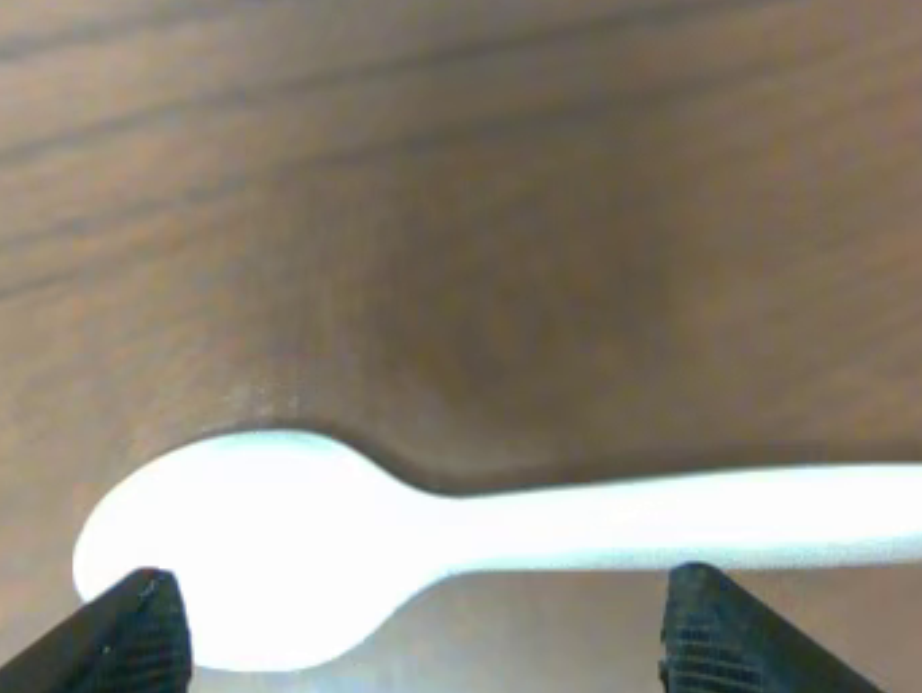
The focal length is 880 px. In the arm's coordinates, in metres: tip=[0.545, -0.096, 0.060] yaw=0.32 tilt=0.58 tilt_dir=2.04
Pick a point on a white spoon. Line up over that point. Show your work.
White spoon: pixel (300, 540)
Where the gripper would land: (444, 561)
Error right in the image ≈ -0.027 m
Error up in the image ≈ 0.002 m
Image right, in the arm's axes = (cos(yaw), sin(yaw)) = (cos(0.32), sin(0.32)) = (0.949, 0.315)
Image up, in the arm's axes = (-sin(yaw), cos(yaw)) = (-0.315, 0.949)
Move = error right × image right + error up × image up = -0.027 × (0.949, 0.315) + 0.002 × (-0.315, 0.949) = (-0.026, -0.007) m
Target = tip + move = (0.545, -0.096) + (-0.026, -0.007) = (0.519, -0.103) m
Length of the move = √((-0.026)² + (-0.007)²) = 0.027 m
Lined up before moving (within 0.02 m)? 0.027 ≥ 0.02, so no
